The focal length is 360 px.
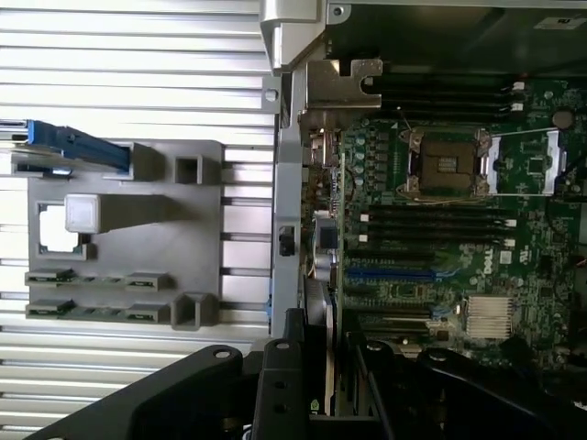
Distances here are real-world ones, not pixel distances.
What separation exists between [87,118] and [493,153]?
1.436 feet

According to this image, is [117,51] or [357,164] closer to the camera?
[357,164]

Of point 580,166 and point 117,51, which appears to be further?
point 117,51

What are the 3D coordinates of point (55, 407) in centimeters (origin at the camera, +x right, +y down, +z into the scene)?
(-28.2, 21.8, 42.4)

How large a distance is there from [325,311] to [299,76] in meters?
0.17

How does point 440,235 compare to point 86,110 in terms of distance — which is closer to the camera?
point 440,235

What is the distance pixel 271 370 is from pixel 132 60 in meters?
0.41

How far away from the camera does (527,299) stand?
0.38 metres

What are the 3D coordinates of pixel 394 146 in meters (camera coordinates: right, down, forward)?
(0.105, -0.080, 0.372)

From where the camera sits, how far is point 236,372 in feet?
0.33

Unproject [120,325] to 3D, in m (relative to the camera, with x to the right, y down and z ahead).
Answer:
(-0.198, 0.117, 0.412)

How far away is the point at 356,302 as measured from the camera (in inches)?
15.21

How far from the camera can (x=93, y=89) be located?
0.40 metres

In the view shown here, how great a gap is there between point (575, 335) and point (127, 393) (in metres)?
0.46

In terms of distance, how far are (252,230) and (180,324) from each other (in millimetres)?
124

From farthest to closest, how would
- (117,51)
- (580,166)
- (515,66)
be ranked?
1. (117,51)
2. (580,166)
3. (515,66)

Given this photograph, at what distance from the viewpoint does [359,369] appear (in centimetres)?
10.3

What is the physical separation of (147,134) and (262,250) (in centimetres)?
18.4

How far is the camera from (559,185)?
36.7cm

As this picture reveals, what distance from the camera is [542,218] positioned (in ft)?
1.22

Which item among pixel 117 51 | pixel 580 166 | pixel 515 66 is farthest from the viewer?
pixel 117 51

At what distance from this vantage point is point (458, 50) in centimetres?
31.3

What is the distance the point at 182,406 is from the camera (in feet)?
0.29
